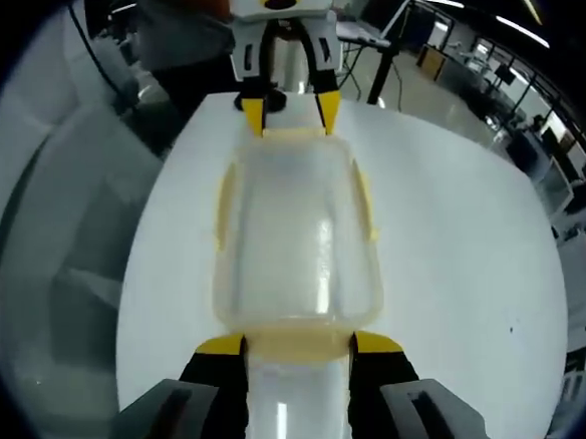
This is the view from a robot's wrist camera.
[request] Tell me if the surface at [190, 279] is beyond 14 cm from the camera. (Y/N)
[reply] Y
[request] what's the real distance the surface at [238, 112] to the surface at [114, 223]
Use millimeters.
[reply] It comes to 284 mm.
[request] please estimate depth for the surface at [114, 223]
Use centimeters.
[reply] The camera is 21.5 cm from the surface at [114, 223].
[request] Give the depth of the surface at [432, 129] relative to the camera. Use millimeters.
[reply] Roughly 409 mm from the viewpoint.
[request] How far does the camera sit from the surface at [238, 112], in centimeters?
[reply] Its depth is about 35.5 cm.
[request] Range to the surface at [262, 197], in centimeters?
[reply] Somewhere near 22.4 cm.
